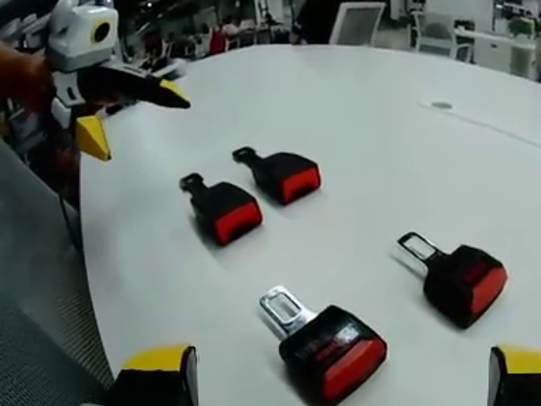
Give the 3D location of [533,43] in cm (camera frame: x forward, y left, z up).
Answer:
(161.6, -222.6, 154.3)

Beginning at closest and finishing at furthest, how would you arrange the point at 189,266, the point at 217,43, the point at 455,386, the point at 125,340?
the point at 455,386
the point at 125,340
the point at 189,266
the point at 217,43

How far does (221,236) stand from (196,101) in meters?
0.618

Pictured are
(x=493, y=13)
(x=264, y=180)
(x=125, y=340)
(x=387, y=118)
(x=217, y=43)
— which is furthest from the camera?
(x=217, y=43)

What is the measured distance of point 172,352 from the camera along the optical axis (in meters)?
0.100

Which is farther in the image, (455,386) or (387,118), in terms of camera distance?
(387,118)

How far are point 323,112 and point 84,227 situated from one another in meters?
0.430

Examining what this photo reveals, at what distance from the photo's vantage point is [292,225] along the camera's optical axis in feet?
0.914

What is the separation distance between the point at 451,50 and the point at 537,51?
87.1 cm

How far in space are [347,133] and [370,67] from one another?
52.5 cm

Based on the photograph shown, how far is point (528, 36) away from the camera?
1732mm

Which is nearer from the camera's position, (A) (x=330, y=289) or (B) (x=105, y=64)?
(A) (x=330, y=289)

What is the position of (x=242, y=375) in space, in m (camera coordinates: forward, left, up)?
(0.168, 0.022, -0.108)

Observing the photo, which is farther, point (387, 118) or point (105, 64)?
point (387, 118)

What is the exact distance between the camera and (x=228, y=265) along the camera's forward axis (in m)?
0.253

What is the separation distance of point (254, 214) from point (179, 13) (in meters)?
6.545

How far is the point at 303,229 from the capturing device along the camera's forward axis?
0.270m

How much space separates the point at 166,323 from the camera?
214mm

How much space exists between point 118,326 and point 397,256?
0.243 meters

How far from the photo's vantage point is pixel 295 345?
0.153m

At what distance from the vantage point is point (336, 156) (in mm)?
372

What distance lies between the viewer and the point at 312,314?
0.639 feet

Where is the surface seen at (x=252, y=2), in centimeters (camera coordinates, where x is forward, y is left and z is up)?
(511.5, 56.8, 406.2)
